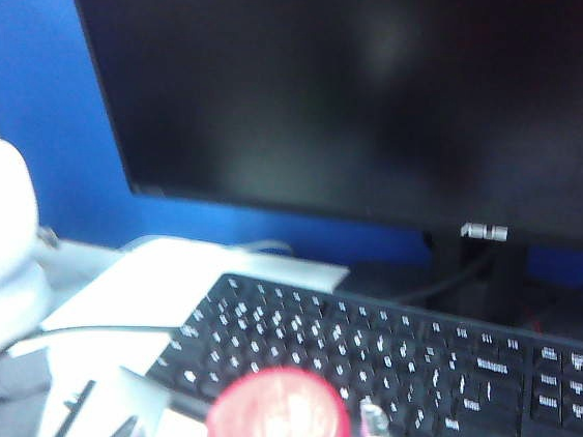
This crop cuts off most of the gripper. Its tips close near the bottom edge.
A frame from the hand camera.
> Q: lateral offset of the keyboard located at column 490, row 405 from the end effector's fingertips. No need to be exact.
right: 0.14 metres
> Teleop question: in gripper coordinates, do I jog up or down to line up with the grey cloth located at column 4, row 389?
down
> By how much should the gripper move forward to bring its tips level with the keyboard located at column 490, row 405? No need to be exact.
0.16 metres
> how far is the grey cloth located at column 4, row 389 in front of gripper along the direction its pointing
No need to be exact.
0.19 metres
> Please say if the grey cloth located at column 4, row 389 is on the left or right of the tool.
left
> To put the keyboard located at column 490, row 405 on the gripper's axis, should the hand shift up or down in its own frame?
down
